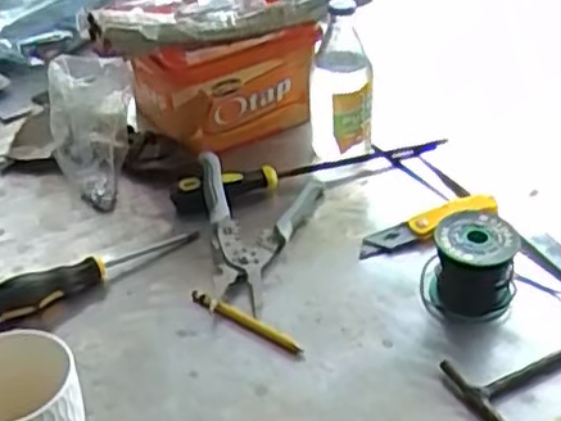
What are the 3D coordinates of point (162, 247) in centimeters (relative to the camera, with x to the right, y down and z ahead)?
(-11.5, 3.6, 82.0)

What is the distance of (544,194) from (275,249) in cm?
28.7

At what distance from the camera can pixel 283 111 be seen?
0.952 m

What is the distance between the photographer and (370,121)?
88.6 centimetres

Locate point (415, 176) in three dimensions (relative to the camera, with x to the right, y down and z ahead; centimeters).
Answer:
(14.7, -3.7, 91.1)

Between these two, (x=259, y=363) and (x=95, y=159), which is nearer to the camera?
(x=259, y=363)

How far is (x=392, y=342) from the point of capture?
2.305 feet

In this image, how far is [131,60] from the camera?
2.947 ft

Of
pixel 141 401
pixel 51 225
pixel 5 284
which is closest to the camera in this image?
pixel 141 401

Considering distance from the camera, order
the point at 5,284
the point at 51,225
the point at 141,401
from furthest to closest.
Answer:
the point at 51,225, the point at 5,284, the point at 141,401

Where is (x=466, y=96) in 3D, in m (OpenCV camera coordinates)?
(0.204, -0.125, 0.918)

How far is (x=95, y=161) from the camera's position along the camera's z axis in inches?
34.95

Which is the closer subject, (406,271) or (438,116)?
(406,271)

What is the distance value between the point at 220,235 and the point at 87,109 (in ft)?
0.873

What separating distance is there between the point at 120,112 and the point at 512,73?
453 mm

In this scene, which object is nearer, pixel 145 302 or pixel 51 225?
pixel 145 302

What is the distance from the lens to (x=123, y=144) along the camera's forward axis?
92.7 centimetres

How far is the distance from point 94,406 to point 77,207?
274mm

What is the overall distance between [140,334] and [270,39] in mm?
353

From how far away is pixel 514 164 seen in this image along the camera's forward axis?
34.71 inches

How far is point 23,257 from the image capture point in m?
0.805

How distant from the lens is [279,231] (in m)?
0.802

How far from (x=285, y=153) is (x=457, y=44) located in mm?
235
